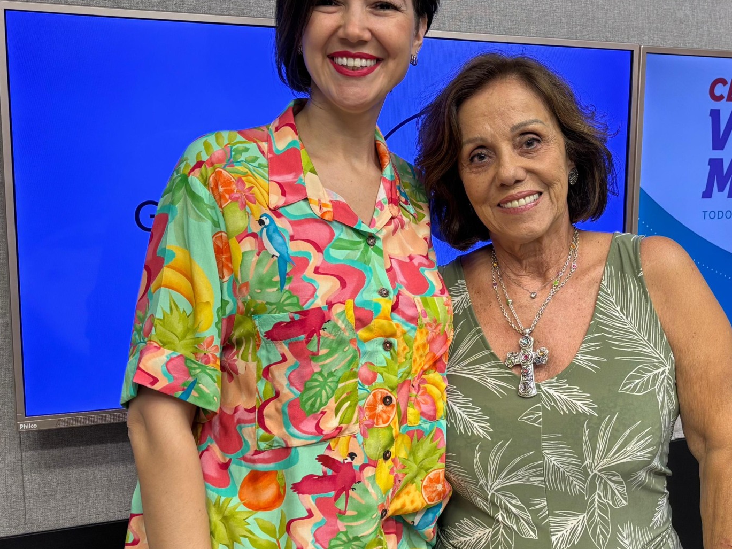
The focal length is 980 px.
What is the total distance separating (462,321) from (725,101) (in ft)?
3.94

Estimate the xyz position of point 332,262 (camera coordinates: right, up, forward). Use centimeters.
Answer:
(-4, 1, 124)

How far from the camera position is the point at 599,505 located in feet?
4.49

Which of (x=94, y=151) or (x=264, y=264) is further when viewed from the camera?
(x=94, y=151)

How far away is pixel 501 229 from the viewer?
1431 millimetres

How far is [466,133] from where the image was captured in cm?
144

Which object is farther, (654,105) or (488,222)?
(654,105)

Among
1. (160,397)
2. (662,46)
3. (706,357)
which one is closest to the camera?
(160,397)

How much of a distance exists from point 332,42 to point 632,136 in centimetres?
112

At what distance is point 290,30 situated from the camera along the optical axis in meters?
1.30

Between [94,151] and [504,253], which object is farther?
[94,151]

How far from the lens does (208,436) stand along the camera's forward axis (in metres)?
1.24

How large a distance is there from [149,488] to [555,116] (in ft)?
2.52

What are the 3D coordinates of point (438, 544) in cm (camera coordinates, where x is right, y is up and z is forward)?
(11, -41, 147)

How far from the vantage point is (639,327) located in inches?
55.3

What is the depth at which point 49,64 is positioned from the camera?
175 cm

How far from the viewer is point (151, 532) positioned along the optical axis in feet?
3.89

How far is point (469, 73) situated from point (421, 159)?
151 millimetres

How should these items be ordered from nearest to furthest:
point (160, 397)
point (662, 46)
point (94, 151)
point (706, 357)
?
point (160, 397)
point (706, 357)
point (94, 151)
point (662, 46)

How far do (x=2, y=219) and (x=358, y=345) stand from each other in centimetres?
90

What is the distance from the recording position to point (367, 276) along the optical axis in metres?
1.26

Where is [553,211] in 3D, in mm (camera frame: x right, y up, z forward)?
(275, 92, 1419)

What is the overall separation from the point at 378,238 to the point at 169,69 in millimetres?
733
